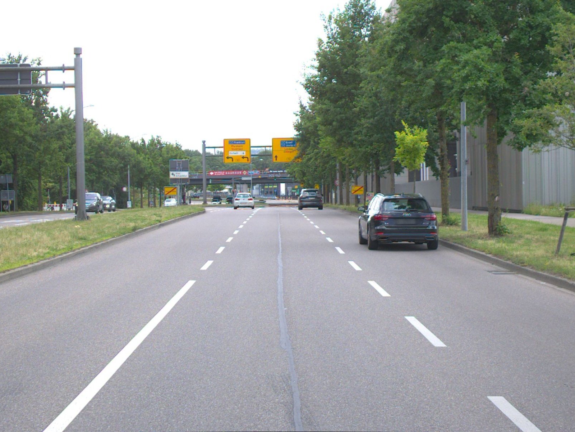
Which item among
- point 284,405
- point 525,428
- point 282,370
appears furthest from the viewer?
point 282,370

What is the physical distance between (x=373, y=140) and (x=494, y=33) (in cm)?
3808

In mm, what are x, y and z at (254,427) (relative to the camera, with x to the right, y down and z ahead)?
(-211, 1344, 7891)

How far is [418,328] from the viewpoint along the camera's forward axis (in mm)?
13696

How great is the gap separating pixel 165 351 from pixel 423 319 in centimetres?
419

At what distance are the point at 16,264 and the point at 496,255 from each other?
1098 centimetres

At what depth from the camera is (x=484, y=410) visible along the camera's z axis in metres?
8.60

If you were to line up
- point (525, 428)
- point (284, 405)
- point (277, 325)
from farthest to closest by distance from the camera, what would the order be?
1. point (277, 325)
2. point (284, 405)
3. point (525, 428)

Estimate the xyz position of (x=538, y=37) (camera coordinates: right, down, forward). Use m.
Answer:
(6.65, -4.69, 32.57)

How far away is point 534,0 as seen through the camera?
3296 centimetres

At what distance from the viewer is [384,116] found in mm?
63490

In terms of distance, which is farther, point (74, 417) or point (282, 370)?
point (282, 370)

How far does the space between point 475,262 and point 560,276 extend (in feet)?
15.6

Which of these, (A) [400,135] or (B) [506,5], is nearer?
(B) [506,5]

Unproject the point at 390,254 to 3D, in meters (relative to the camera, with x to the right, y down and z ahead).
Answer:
(2.40, 0.89, 28.75)

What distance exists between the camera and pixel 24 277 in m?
20.8

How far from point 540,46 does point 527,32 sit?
238 cm

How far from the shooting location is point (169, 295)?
17.7 m

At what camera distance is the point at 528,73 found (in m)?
32.0

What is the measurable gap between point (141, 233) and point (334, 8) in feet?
122

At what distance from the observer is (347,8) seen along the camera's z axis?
246ft

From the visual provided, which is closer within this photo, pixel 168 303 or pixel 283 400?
pixel 283 400

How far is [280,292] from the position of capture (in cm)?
1838
